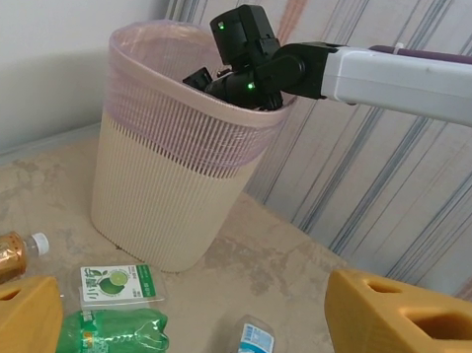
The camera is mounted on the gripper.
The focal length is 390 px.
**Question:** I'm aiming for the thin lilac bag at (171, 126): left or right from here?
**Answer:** left

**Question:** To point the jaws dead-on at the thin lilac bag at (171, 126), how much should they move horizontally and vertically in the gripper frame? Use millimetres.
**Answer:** 21 to the left; 103 down

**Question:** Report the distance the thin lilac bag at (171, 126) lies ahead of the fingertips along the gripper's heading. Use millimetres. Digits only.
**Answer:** 347

